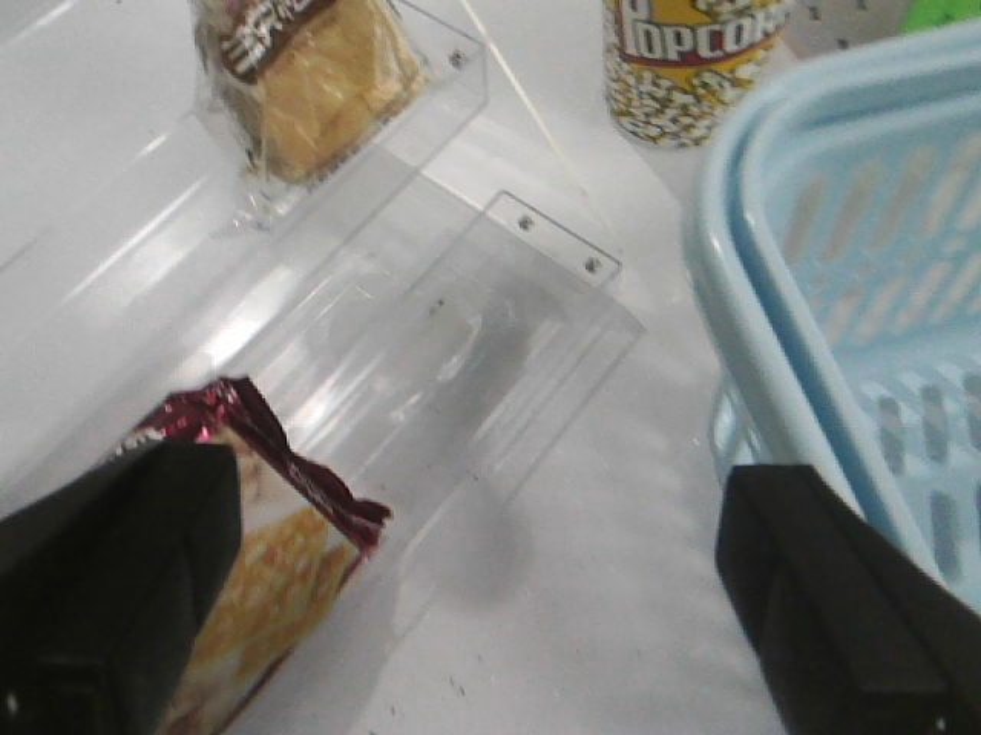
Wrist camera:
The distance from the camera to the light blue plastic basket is 0.281 meters.
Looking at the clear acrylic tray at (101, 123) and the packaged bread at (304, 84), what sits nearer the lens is the packaged bread.
